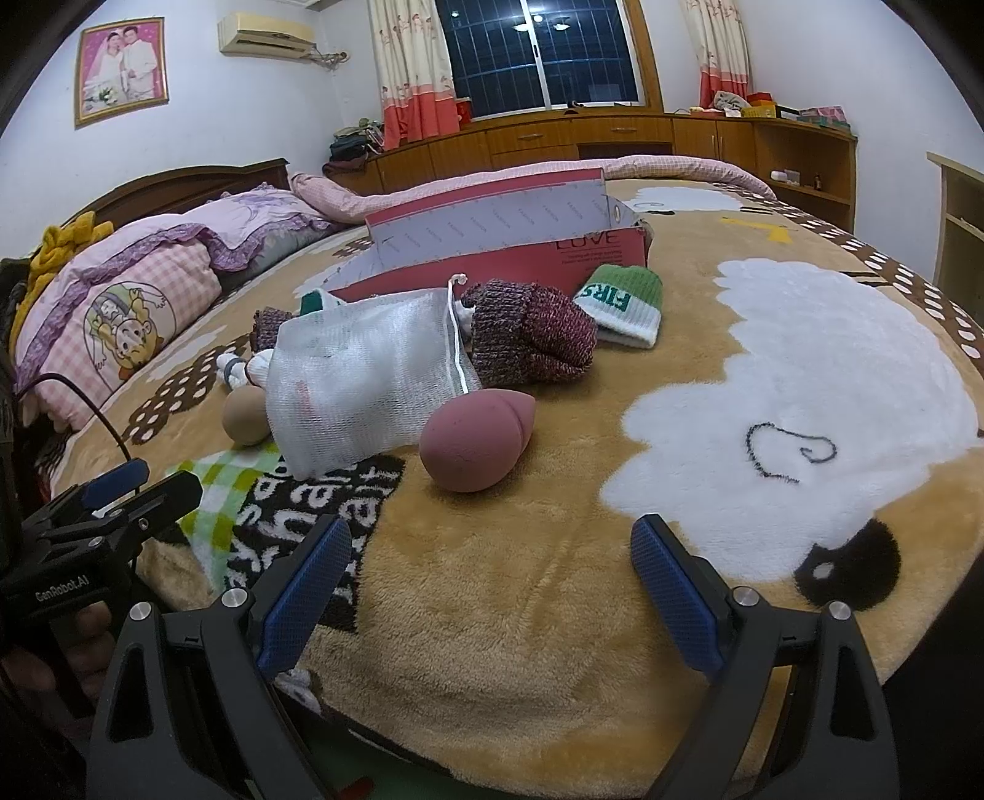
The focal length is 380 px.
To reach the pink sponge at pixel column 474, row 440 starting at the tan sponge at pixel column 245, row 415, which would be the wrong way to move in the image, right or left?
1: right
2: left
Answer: 2
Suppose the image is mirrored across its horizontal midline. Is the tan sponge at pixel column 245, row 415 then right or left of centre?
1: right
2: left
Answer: 2
